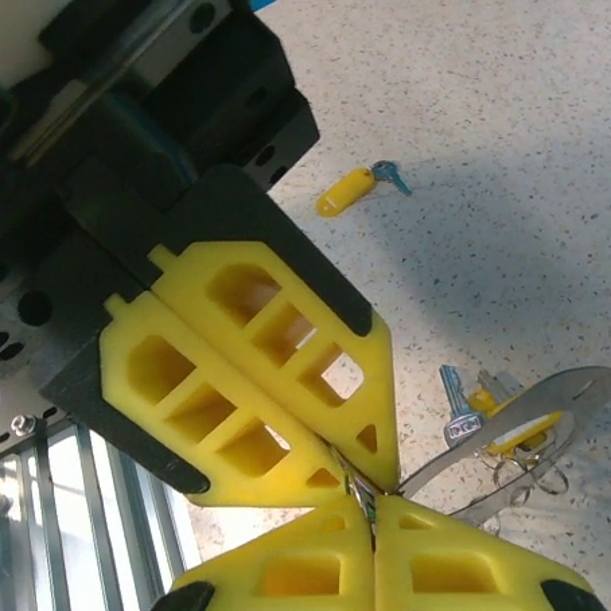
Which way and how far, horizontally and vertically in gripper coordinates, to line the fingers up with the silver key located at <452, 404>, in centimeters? Right 4.3 centimeters; down 8.8 centimeters
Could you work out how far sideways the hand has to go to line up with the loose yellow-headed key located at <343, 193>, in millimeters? Left 20 millimeters
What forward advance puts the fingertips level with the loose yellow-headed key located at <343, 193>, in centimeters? 30.9 centimeters
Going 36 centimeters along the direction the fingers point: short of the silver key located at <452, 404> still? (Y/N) N
